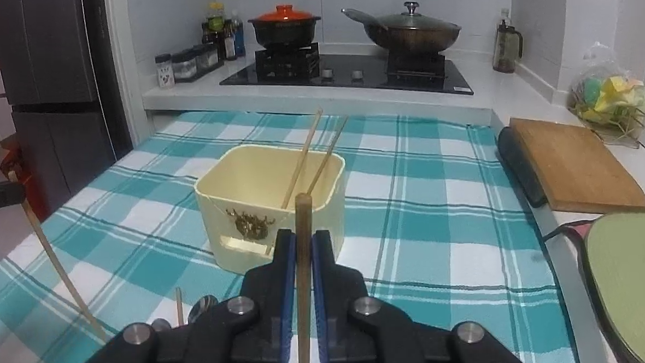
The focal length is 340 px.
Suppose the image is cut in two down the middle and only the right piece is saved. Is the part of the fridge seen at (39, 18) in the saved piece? no
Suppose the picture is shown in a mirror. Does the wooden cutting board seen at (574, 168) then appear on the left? yes
